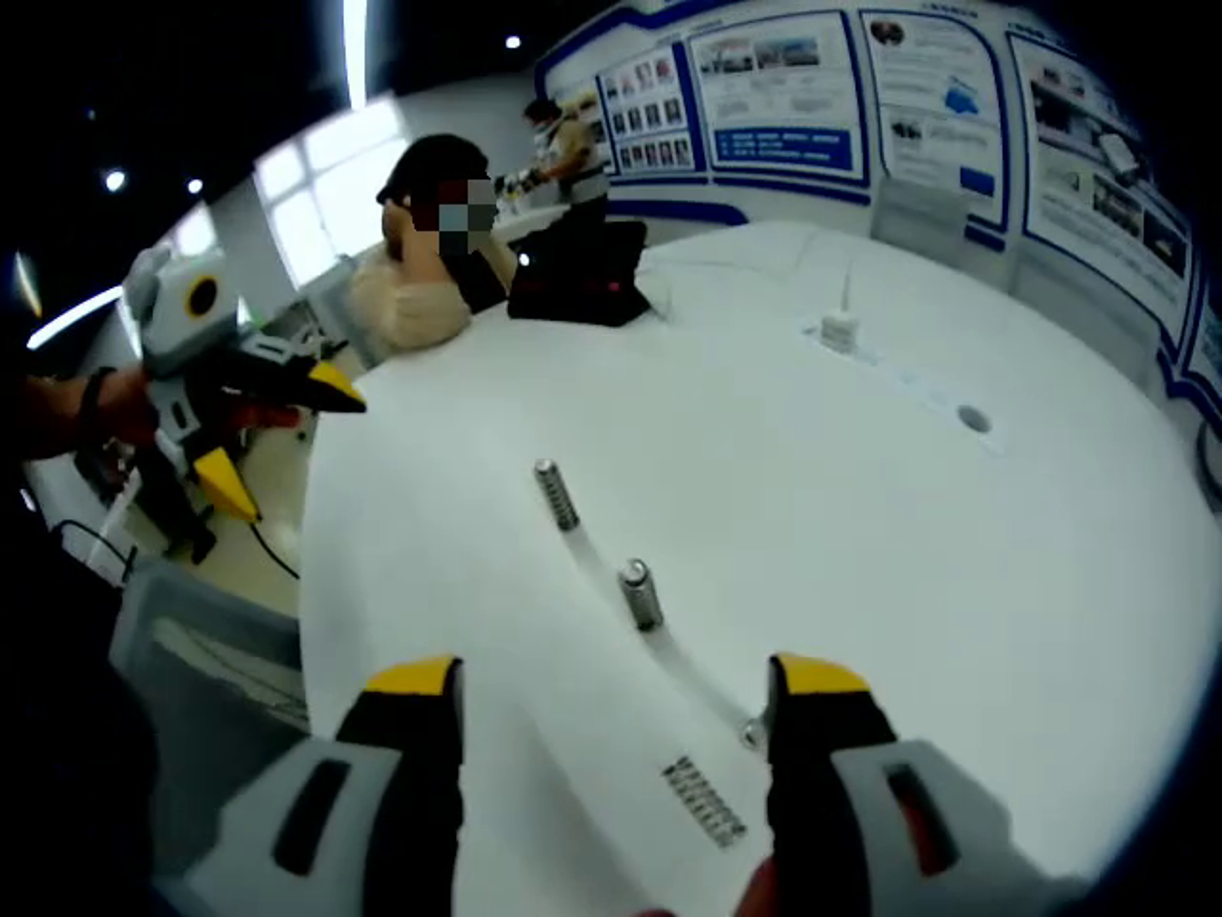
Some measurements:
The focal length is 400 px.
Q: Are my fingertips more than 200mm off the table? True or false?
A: False.
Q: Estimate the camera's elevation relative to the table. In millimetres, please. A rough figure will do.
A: 208
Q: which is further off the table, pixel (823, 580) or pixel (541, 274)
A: pixel (541, 274)
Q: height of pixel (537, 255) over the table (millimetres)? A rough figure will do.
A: 84
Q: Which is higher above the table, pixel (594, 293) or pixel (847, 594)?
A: pixel (594, 293)
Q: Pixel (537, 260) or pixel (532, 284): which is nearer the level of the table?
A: pixel (532, 284)
